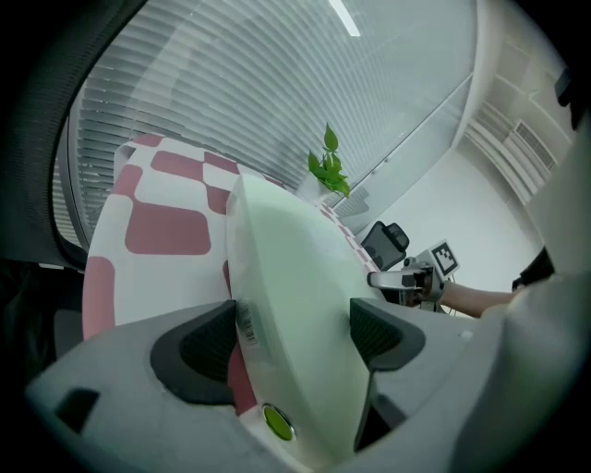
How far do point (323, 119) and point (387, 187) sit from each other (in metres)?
0.94

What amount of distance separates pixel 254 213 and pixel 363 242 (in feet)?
5.16

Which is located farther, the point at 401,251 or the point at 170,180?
the point at 401,251

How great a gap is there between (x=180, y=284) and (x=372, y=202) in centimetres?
134.2

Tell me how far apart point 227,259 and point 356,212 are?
3.863ft

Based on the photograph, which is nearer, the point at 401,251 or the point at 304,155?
the point at 304,155

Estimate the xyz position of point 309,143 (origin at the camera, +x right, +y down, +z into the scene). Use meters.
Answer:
(0.048, -0.314, 0.428)

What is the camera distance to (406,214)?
4.778 feet

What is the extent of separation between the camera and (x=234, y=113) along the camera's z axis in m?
0.25

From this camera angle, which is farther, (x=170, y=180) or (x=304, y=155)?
(x=304, y=155)

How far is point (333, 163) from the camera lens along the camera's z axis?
388 millimetres

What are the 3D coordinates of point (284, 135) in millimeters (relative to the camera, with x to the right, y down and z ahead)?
(-32, -299, 366)

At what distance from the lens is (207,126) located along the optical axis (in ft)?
0.81

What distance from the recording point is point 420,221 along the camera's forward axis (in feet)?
4.52

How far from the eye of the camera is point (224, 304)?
9.5 cm

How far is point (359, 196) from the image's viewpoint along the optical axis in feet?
2.98

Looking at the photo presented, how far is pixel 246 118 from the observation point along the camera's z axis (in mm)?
278

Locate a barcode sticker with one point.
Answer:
(246, 322)
